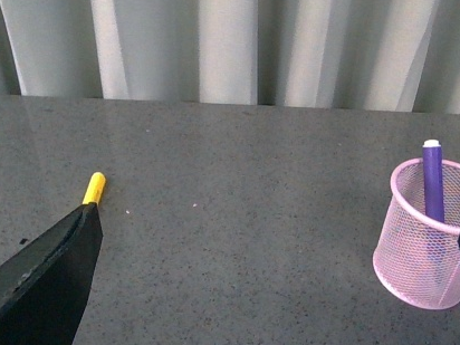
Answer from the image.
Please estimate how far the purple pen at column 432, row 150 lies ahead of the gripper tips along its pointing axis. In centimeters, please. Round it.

23 cm

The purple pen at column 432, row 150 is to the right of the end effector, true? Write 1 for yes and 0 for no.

1

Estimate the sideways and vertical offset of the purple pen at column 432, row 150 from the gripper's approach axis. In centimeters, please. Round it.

right: 16 cm / down: 13 cm

